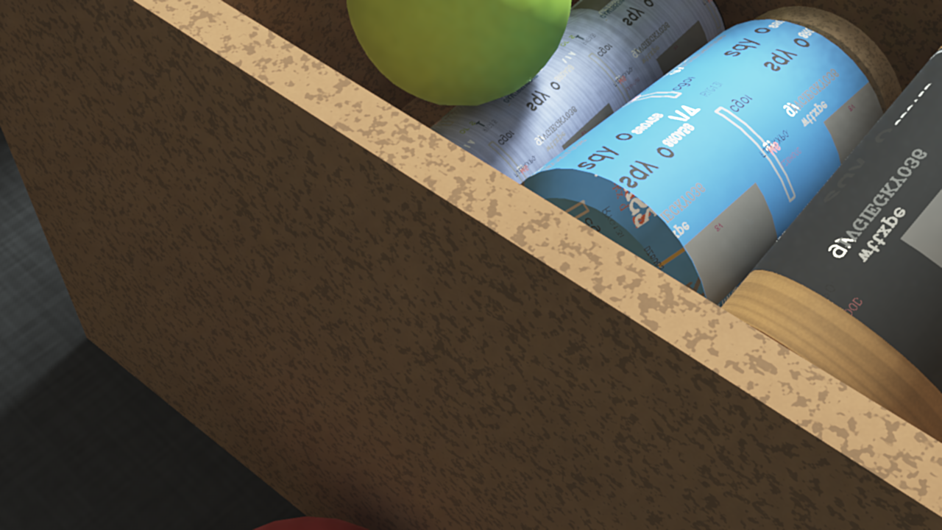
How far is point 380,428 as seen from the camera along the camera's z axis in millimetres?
378

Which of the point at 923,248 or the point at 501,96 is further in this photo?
the point at 501,96

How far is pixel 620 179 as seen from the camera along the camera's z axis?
36.8cm

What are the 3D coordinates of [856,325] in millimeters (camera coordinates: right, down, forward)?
(90, 14, 322)

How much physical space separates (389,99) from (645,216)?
24.2 cm

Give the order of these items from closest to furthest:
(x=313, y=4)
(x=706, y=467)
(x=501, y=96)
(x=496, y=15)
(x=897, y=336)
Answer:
(x=706, y=467) < (x=897, y=336) < (x=496, y=15) < (x=501, y=96) < (x=313, y=4)

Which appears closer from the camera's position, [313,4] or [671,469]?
[671,469]

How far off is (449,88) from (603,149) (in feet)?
0.225

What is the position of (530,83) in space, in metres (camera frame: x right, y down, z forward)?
(0.020, -0.061, 0.461)

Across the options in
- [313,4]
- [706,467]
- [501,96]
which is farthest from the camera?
[313,4]

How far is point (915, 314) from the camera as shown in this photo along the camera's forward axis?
321 mm

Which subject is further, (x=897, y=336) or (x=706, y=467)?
(x=897, y=336)

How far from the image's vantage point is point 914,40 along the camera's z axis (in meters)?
0.492

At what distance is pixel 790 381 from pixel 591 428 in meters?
0.059

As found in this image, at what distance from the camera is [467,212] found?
0.273 meters

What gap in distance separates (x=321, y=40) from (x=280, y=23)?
2.8 centimetres

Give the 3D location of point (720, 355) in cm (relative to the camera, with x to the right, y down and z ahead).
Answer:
(4.5, 1.6, 25.0)

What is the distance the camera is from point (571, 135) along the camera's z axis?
0.457 m

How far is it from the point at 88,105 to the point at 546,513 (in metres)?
0.165

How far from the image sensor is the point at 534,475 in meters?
0.329

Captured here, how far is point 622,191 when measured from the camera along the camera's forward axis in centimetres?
36.6

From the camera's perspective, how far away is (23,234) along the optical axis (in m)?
0.560

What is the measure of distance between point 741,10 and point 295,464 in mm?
249
